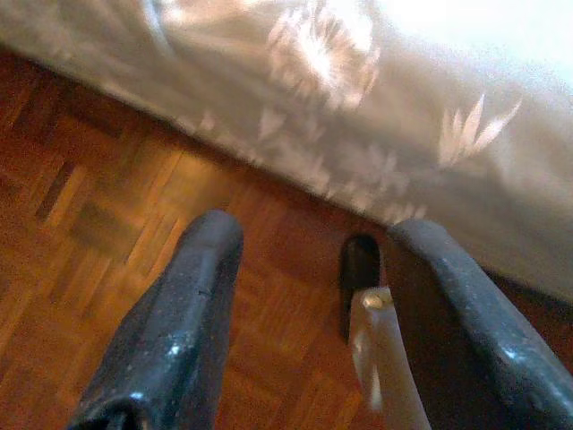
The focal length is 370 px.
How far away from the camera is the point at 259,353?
0.680 m

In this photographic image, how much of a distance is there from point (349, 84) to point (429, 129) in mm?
64

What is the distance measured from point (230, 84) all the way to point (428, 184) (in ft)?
0.605

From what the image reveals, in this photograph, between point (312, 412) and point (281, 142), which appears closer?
point (281, 142)

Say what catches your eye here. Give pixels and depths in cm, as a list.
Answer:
- parquet floor (108, 205): 70.5 cm

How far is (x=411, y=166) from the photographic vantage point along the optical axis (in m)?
0.288

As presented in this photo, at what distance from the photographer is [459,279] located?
0.068 meters

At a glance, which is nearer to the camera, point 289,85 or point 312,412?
point 289,85

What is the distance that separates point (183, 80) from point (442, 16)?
20.5 centimetres

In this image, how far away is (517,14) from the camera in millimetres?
224

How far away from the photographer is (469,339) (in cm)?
6.1

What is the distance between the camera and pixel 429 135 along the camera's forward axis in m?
0.253

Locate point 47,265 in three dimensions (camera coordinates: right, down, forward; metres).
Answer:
(-0.479, 0.104, 0.715)

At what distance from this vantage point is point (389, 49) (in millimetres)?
236

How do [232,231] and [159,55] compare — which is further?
[159,55]

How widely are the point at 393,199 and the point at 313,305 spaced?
0.364m

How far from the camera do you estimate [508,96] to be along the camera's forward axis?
0.753 feet

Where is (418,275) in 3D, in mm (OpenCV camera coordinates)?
(30, 14, 81)
